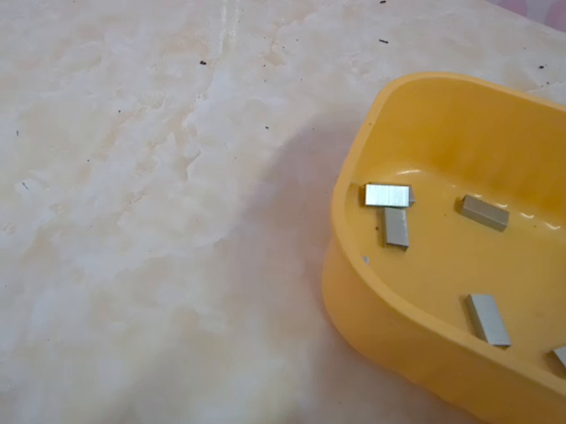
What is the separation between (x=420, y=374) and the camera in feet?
0.67

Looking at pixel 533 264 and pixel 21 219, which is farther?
pixel 533 264

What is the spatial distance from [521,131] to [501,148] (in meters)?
0.01

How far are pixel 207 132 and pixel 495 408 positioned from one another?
0.22 metres

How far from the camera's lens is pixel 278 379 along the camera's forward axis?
8.28 inches

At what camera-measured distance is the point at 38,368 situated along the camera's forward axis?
18.8 cm

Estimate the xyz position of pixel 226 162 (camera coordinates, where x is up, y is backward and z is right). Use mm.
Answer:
(31, -292, -40)

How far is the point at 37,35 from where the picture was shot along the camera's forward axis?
343 millimetres

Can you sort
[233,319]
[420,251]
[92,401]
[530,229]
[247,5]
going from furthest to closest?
[247,5] → [530,229] → [420,251] → [233,319] → [92,401]

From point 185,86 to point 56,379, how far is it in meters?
0.22

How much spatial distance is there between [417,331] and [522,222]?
160 mm

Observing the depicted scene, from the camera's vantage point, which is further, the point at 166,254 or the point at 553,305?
the point at 553,305

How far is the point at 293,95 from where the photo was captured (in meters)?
0.35

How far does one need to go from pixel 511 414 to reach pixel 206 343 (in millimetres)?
133

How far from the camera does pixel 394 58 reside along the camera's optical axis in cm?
40.2

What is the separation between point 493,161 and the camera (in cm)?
29.0

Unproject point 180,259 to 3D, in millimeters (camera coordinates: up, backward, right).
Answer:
(-25, -239, -60)

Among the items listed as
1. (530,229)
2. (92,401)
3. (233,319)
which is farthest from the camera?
(530,229)

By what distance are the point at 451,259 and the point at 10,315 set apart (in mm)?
245

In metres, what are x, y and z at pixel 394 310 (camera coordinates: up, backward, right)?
(-0.035, -0.170, 0.040)

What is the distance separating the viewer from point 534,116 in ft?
0.89

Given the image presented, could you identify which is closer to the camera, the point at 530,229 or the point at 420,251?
the point at 420,251

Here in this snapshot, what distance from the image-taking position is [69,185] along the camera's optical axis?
0.838 feet
